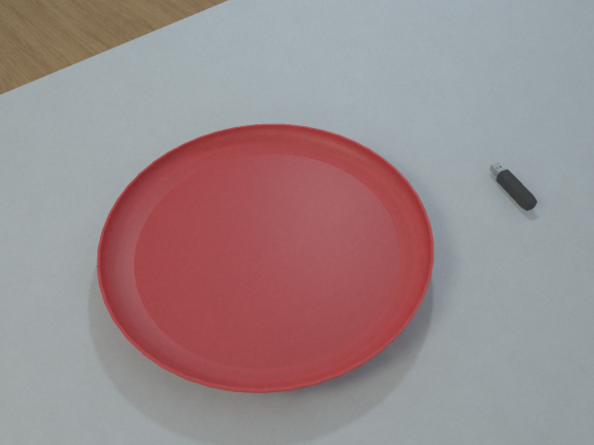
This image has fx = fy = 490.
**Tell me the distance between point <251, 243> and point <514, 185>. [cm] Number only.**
22.9

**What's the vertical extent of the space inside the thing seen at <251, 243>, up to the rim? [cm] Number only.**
1.8

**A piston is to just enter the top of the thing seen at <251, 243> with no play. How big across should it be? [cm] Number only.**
24.8

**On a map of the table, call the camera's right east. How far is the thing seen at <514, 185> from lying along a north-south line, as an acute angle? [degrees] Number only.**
21

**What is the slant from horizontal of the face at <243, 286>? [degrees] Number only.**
0

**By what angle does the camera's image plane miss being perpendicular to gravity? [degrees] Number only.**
40

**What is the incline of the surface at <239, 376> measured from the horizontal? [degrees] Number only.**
25

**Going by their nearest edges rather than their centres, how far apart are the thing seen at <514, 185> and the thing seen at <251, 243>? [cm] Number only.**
8.8

